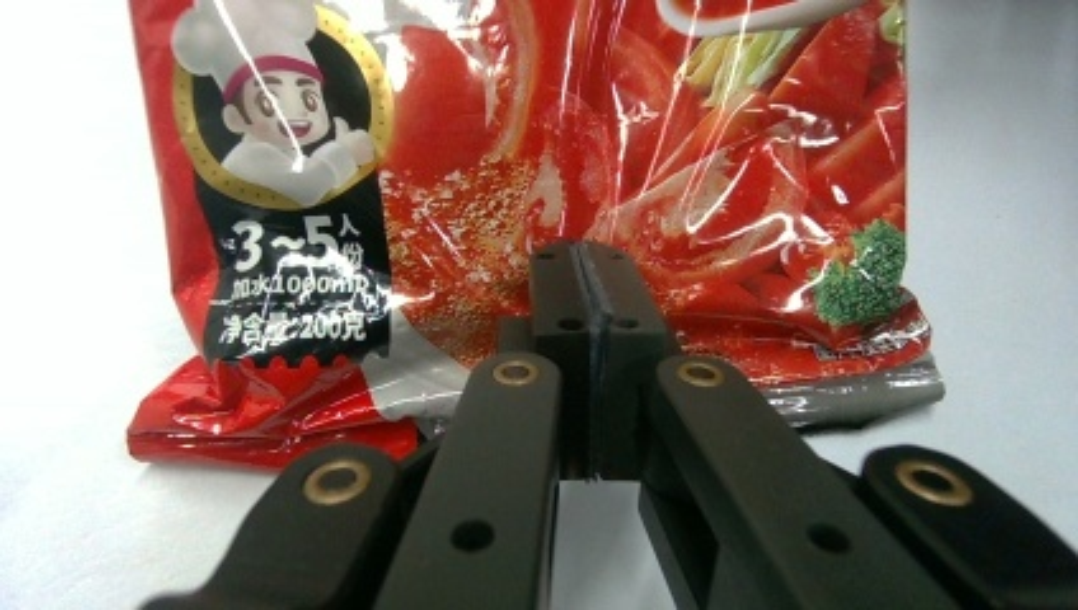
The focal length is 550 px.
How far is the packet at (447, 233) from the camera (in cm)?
10.6
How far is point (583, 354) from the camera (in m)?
0.079
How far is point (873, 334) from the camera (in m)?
0.111
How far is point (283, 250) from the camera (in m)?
0.099
